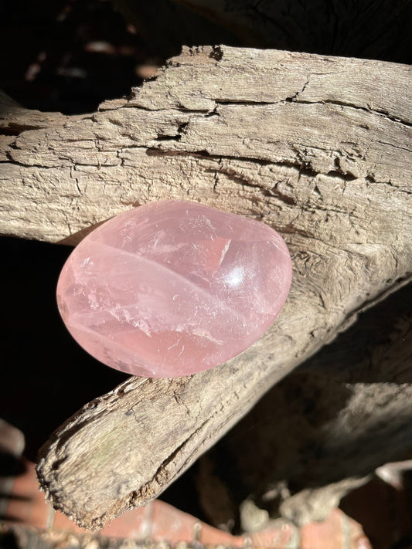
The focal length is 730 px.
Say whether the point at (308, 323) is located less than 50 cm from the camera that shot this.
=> Yes.
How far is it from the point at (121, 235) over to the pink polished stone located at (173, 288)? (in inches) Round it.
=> 1 in.
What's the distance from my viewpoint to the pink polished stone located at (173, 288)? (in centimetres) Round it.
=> 21 cm.
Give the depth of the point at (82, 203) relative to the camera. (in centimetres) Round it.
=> 24 cm.
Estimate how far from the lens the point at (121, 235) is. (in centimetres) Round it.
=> 22 cm.
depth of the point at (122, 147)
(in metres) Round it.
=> 0.24 m.
